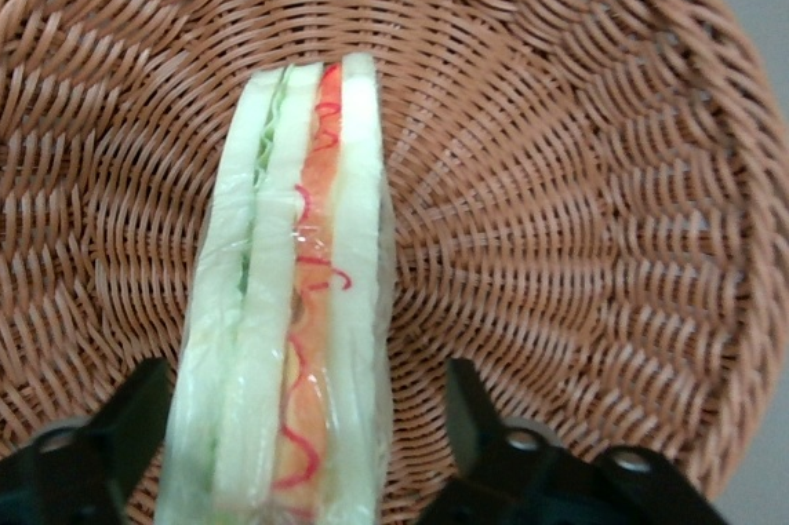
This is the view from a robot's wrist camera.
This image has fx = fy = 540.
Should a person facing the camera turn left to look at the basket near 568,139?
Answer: yes
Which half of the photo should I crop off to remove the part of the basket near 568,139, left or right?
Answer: right
